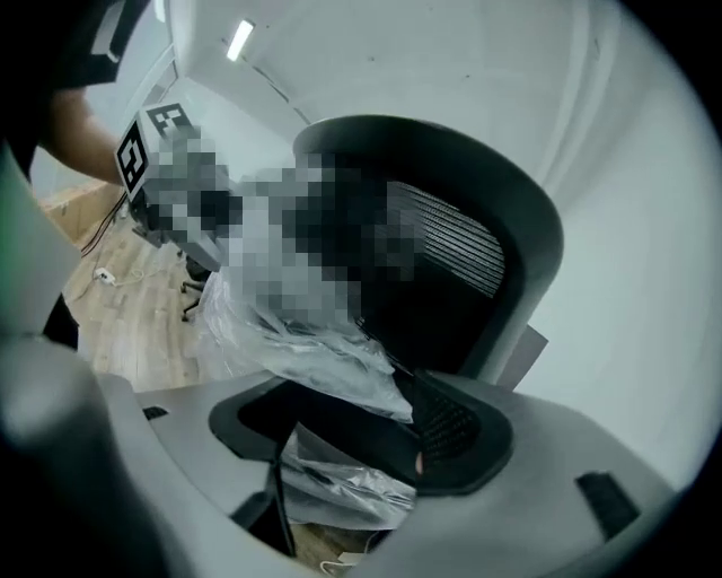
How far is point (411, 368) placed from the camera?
0.614 meters
